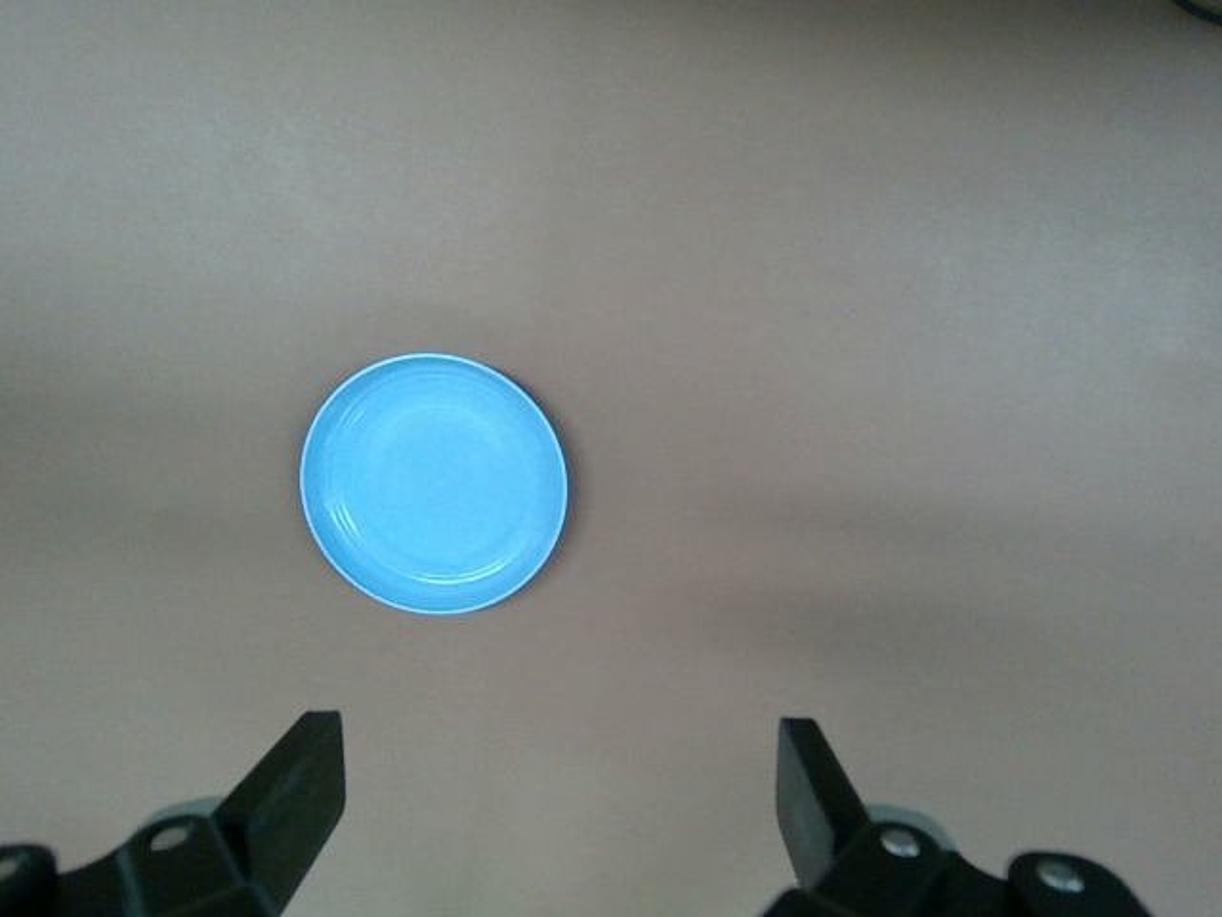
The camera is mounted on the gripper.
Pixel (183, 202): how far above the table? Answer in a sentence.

Its height is 0.0 centimetres.

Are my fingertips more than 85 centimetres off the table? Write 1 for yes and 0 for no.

0

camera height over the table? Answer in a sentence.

It's 55.2 centimetres up.

